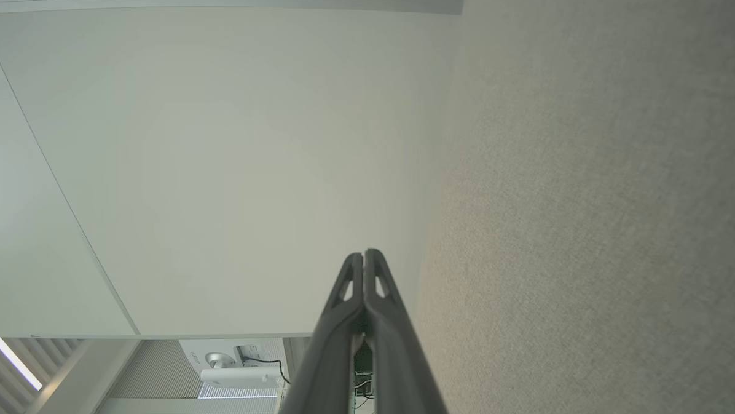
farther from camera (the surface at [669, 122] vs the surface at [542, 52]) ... the surface at [542, 52]
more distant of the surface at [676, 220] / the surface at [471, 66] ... the surface at [471, 66]
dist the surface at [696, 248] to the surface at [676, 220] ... 13 millimeters
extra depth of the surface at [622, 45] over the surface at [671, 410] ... 23 millimeters
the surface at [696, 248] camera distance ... 113 millimeters
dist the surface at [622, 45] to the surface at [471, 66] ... 202 millimeters
